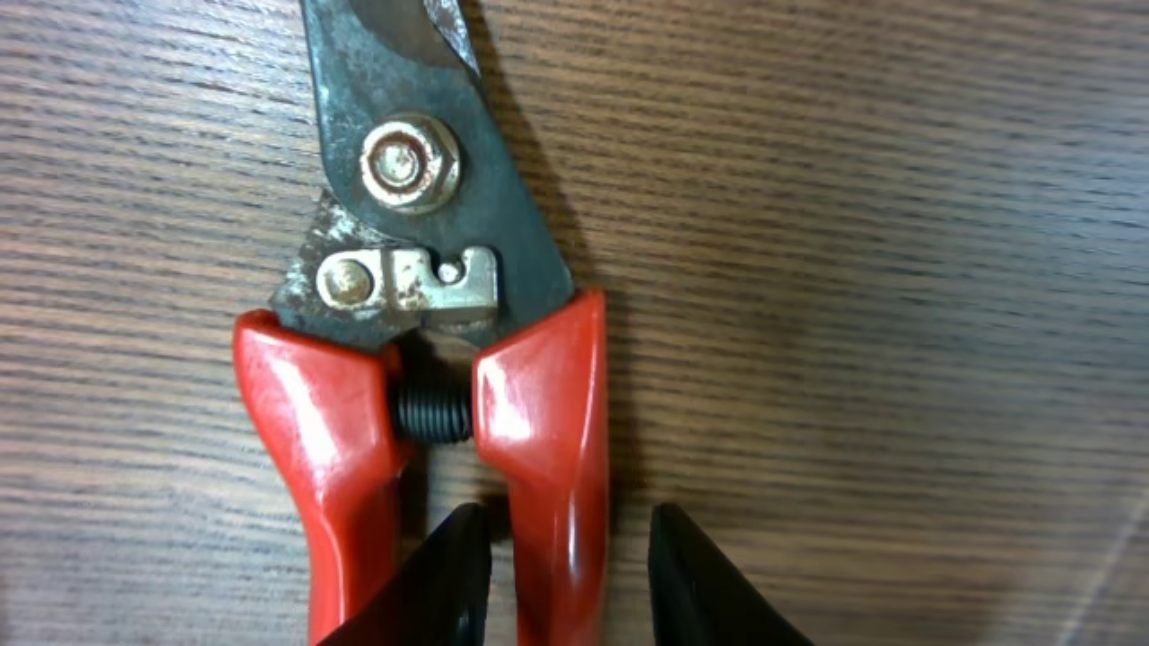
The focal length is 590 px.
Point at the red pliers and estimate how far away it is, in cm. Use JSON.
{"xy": [428, 253], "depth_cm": 7.5}
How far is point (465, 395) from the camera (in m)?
0.082
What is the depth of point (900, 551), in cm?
10.3
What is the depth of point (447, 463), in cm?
9.7
